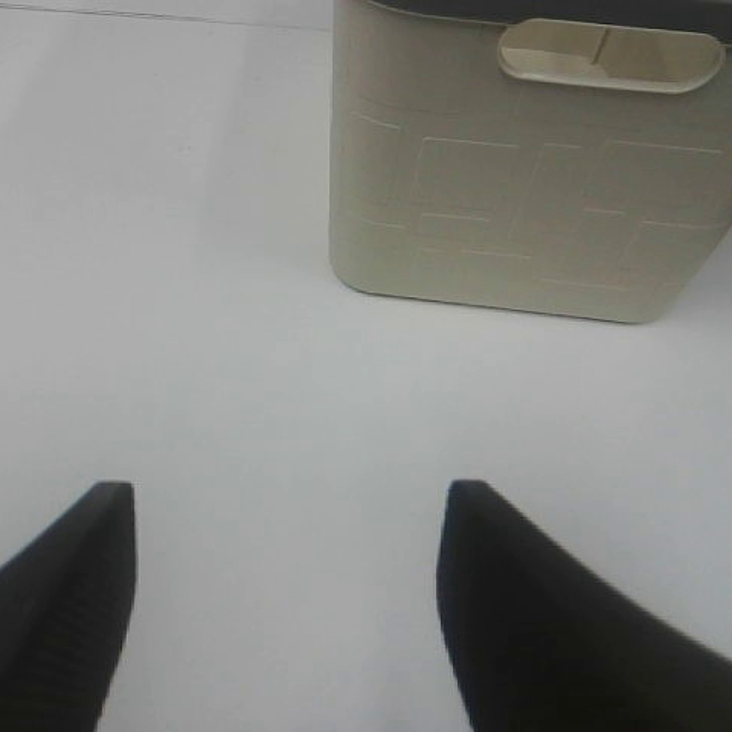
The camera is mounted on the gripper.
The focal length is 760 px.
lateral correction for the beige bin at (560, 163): right
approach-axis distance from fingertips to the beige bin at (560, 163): 27 centimetres
